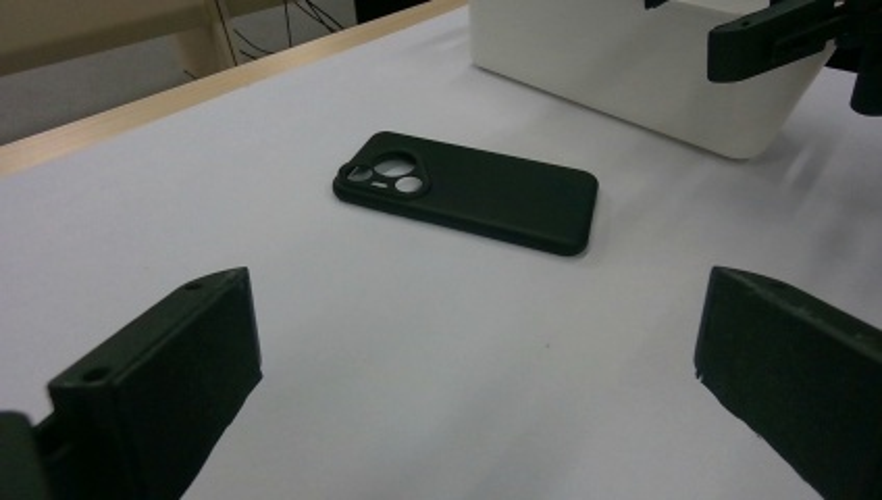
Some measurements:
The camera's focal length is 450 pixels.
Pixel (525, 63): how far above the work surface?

roughly 0.025 m

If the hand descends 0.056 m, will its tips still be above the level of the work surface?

yes

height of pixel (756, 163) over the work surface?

roughly 0.000 m

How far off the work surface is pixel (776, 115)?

roughly 0.044 m

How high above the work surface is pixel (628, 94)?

roughly 0.029 m

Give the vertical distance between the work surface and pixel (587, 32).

roughly 0.065 m

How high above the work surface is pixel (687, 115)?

roughly 0.028 m

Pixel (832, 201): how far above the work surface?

roughly 0.000 m

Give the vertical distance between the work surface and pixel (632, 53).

roughly 0.060 m

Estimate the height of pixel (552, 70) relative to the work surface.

roughly 0.027 m

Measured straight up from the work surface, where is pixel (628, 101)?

roughly 0.024 m

